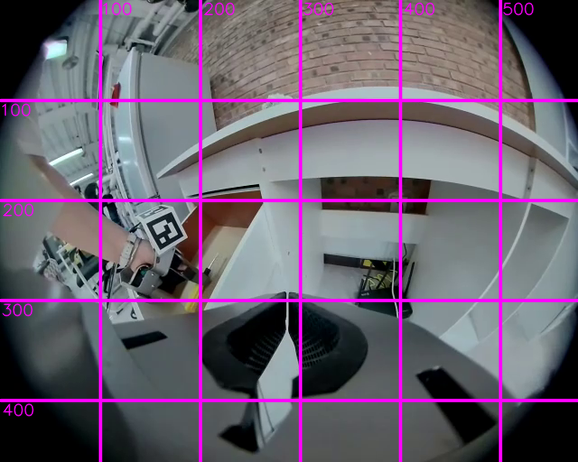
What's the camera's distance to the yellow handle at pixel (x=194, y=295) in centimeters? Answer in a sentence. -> The estimated depth of the yellow handle at pixel (x=194, y=295) from the camera is 25.1 cm.
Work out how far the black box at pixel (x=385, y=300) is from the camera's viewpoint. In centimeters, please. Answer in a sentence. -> The black box at pixel (x=385, y=300) appears at a camera distance of 55.8 cm.
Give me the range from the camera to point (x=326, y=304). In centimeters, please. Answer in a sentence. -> The scene depth at point (x=326, y=304) is 8.7 cm.
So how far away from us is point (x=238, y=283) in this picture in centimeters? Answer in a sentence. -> The z-distance from the camera to point (x=238, y=283) is 21.0 cm.
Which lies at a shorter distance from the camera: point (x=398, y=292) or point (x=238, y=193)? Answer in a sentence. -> Comparing how far point (x=398, y=292) and point (x=238, y=193) are from the camera, the nearer is point (x=238, y=193).
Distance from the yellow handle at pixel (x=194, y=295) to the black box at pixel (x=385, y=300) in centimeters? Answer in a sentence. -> The real-world distance between the black box at pixel (x=385, y=300) and the yellow handle at pixel (x=194, y=295) is approximately 78.2 cm.
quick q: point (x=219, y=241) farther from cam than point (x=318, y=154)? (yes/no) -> Yes
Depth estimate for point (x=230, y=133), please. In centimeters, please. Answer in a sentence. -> Along the camera's viewing axis, point (x=230, y=133) is 14.7 cm out.
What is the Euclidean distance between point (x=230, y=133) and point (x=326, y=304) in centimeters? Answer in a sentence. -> The 3D distance between point (x=230, y=133) and point (x=326, y=304) comes to 21.1 cm.
